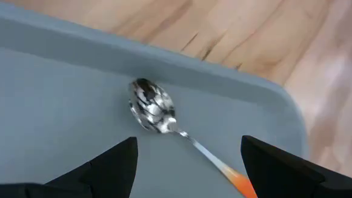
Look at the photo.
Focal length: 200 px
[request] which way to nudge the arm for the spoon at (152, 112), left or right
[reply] left
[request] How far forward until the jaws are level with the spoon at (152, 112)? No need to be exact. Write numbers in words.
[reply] three centimetres
